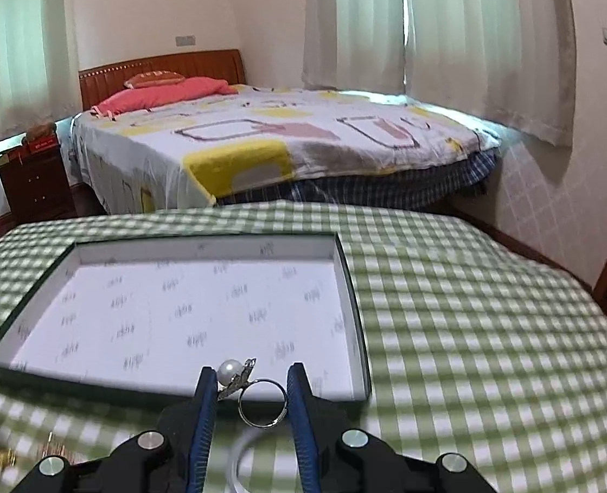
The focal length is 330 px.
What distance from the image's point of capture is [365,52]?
161.1 centimetres

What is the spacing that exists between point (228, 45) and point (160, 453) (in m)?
3.092

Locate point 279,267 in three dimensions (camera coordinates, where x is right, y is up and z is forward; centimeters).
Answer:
(-2.7, -2.3, 36.2)

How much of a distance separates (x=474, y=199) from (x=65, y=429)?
1776mm

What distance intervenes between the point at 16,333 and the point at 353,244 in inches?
15.47

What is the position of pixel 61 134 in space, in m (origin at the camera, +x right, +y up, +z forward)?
(-1.632, 0.873, 1.785)

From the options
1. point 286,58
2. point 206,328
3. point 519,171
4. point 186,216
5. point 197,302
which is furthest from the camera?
point 286,58

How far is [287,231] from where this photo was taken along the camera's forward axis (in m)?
0.365

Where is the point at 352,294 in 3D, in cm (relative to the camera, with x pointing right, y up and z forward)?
(4.2, -3.9, 27.6)

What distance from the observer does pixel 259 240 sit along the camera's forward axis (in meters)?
0.364

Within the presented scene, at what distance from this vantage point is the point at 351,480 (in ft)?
0.200

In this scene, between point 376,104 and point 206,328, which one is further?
point 376,104

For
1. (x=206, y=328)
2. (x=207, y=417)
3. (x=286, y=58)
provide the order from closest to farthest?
(x=207, y=417)
(x=206, y=328)
(x=286, y=58)

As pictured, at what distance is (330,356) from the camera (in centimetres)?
25.6

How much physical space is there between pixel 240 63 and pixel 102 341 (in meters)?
2.906

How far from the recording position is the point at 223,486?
15.8 cm

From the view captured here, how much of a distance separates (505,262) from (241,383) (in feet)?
1.434

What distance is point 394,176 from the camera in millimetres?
895

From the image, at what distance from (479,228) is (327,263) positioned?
1503 mm

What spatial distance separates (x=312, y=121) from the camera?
0.922 m

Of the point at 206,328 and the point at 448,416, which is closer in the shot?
the point at 448,416

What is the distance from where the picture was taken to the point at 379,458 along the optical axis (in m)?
0.064

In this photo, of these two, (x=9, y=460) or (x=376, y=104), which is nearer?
(x=9, y=460)
